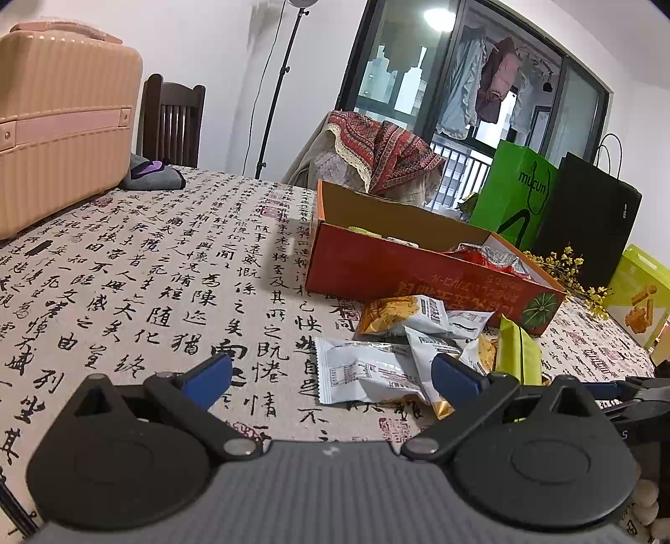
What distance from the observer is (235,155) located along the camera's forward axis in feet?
5.56

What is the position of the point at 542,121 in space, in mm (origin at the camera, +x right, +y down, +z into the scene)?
(2182, -1639, 2409)

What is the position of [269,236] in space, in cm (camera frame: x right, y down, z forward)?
(-8.2, -5.6, 40.3)

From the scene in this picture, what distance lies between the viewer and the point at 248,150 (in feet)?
5.43

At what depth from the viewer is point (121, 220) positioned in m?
0.33

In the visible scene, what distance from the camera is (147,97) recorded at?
620mm

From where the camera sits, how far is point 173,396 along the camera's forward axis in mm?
77

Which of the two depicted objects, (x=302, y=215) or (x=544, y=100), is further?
(x=544, y=100)

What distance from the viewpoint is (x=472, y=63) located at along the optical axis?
2043 mm

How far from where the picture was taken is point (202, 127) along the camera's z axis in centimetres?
117.3

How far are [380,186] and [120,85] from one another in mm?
1003

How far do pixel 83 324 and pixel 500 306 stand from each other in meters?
0.40

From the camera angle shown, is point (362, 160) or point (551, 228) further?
point (362, 160)

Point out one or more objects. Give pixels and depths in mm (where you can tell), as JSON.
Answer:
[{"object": "grey folded cloth", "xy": [155, 178], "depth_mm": 467}, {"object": "beige suitcase", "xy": [55, 126]}, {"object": "orange cardboard box", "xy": [402, 268], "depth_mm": 292}, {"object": "yellow-green box", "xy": [641, 293]}, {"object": "calligraphy-print cloth", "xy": [147, 285], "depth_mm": 237}, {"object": "long green bar", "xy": [517, 354], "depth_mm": 221}]

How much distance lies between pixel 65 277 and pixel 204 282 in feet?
0.46

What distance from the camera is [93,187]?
1.119ft

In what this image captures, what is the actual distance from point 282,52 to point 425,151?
995 mm

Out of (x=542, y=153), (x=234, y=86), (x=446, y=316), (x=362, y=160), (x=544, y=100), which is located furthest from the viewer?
(x=544, y=100)
